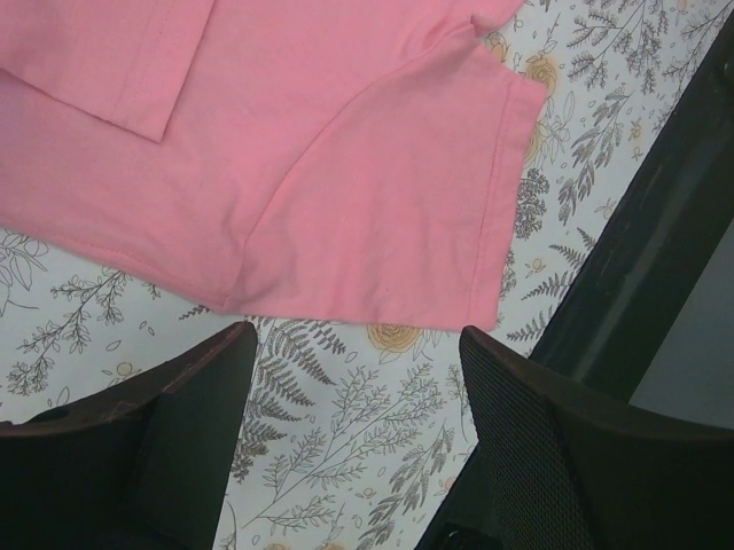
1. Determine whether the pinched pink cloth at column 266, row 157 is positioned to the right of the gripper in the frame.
no
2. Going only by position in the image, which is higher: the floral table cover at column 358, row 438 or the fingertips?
the fingertips
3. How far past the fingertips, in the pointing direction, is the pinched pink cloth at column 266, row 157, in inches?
roughly 4.9 inches
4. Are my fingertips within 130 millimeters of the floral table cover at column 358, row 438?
no
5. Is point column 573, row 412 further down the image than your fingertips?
yes
